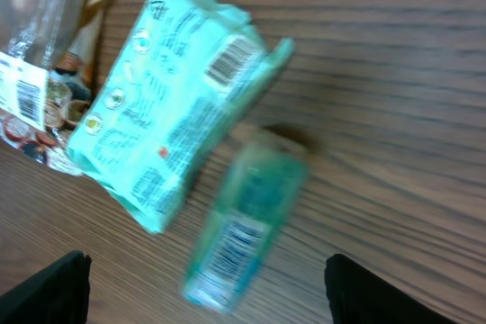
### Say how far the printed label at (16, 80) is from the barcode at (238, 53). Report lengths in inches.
5 in

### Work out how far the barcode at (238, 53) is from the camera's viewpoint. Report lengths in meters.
0.13 m

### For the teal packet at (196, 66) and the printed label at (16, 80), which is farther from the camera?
the printed label

